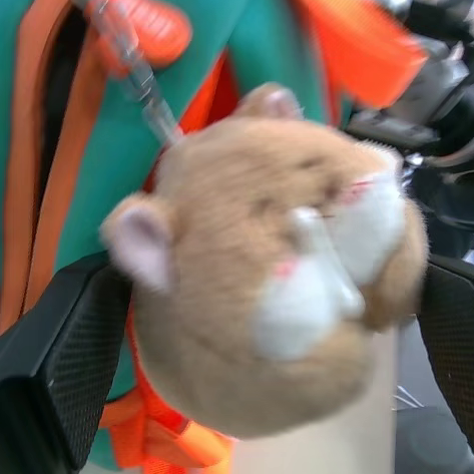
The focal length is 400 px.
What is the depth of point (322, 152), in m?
0.084
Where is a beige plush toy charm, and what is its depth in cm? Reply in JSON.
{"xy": [275, 264], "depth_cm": 7.4}
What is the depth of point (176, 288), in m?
0.077
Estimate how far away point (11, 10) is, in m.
0.089
